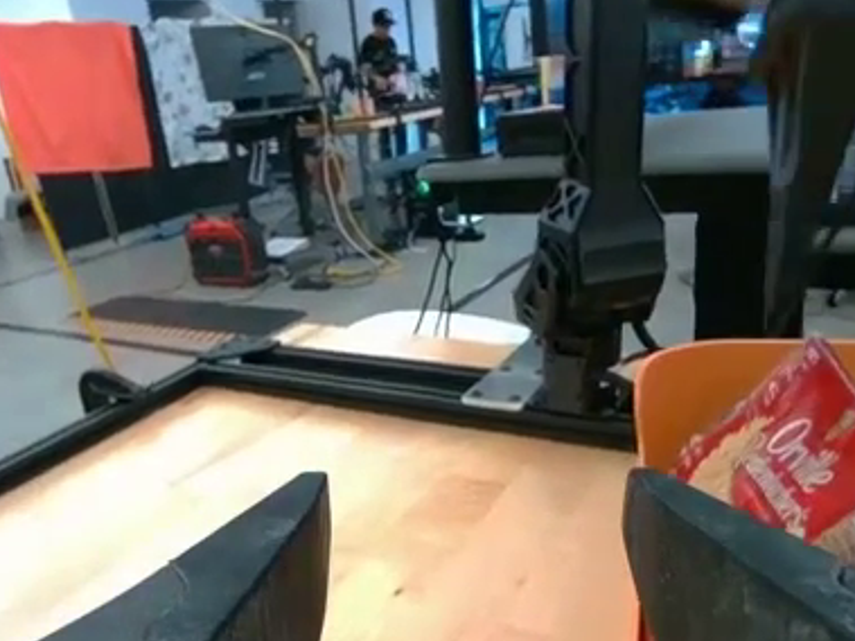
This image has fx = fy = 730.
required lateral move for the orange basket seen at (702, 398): right
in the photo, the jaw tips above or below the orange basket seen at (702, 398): below
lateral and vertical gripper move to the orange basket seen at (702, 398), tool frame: right: 127 mm / down: 71 mm
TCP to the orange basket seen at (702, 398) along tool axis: 228 mm
